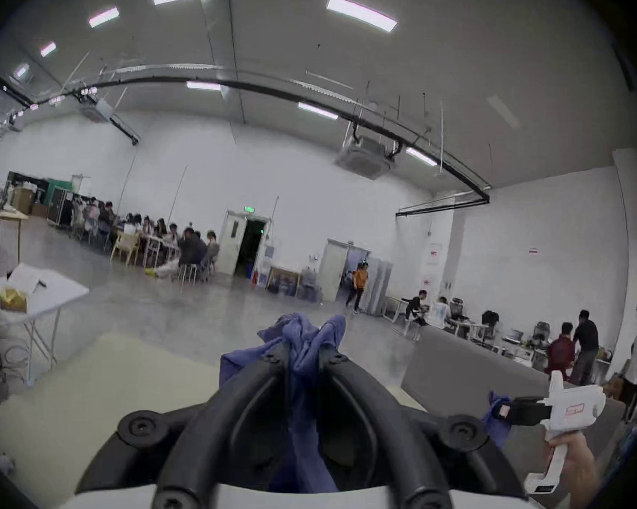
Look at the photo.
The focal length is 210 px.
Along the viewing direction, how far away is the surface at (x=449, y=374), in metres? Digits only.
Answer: 0.97
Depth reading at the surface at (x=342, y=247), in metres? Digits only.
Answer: 7.62
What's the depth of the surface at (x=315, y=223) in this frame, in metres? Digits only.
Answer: 7.34
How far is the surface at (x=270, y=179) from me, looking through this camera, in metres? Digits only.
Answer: 6.90
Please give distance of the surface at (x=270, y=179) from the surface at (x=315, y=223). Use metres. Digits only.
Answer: 2.19
